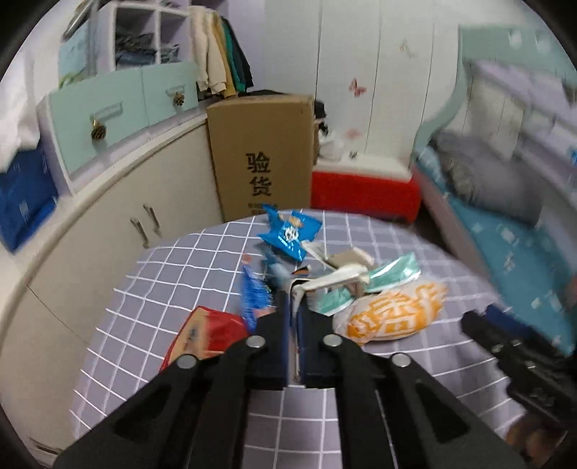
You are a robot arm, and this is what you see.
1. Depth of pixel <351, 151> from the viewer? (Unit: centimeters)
Its depth is about 151 cm.
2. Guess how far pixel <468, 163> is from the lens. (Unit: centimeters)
Close to 92 cm.
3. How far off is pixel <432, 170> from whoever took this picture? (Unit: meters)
Roughly 1.22 m.
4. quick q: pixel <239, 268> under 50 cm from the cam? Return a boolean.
true
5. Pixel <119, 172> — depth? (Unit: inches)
Approximately 17 in.
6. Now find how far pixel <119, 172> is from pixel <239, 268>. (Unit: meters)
0.46 m or so.
